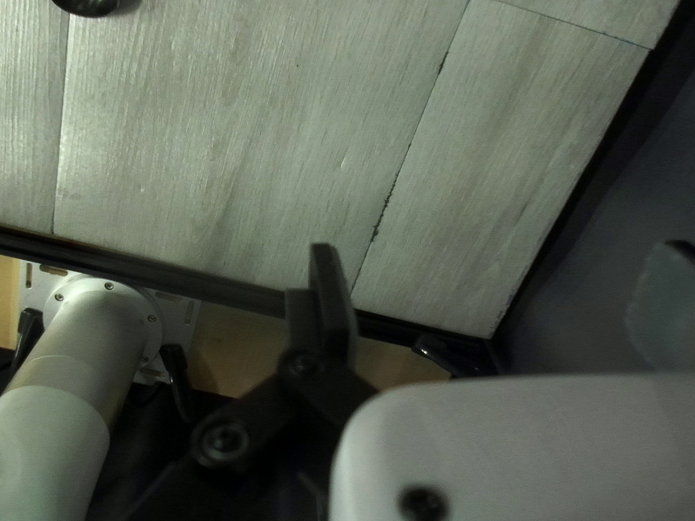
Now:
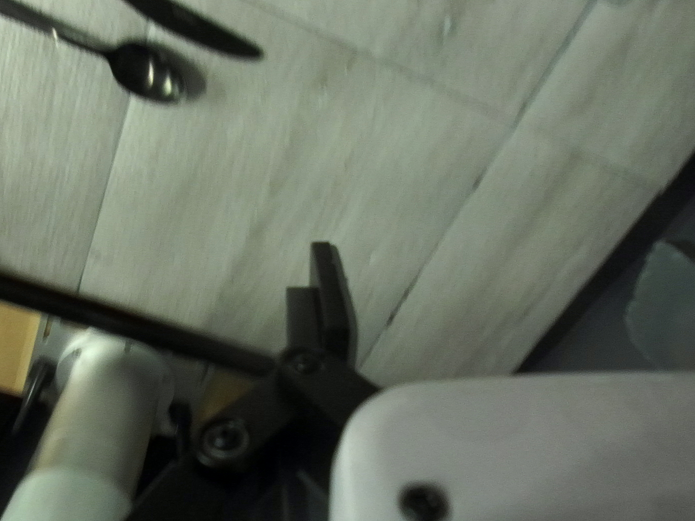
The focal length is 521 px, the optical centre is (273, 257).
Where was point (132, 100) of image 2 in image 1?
[71, 19]
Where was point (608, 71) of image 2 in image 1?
out of view
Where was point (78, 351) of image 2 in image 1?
[60, 297]
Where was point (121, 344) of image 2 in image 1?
[101, 284]
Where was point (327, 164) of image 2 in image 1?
[277, 63]
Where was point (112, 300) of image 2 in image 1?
[87, 240]
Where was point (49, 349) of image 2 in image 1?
[33, 299]
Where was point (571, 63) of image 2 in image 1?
out of view
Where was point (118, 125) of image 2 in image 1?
[63, 50]
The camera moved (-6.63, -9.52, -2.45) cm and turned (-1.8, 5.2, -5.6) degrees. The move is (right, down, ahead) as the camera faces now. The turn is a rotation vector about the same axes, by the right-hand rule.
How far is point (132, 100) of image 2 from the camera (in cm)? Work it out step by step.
In image 1: (71, 19)
Lens distortion: small
Corrected for the turn = (71, 19) rotated by (1.8, -5.2, 5.6) degrees = (38, -33)
Disparity in y = -33 - 100 = -133 px
Pixels from centre = -33 - 257 = -290 px
Depth = (focal length * move down - pixels from centre * move ahead) / disparity = (521 * (-9.52) - (-290) * (-2.45)) / (-133) = (-4959.92 - 710.5) / (-133) = -5670.42 / (-133) = 42.6 cm
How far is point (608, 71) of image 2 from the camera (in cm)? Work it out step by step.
In image 1: out of view, so can't triangulate
Depth by eye ≈ 41.8 cm
